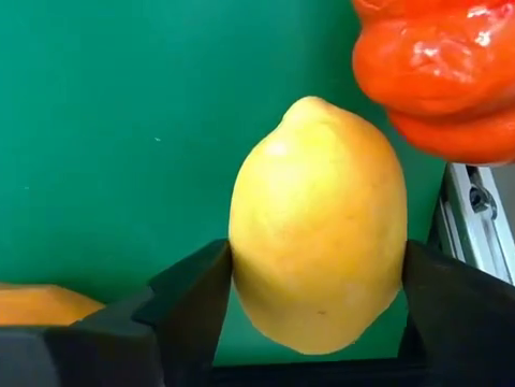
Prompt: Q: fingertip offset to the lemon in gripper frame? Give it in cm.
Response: left by 0.3cm, then up by 2.0cm, then back by 1.8cm

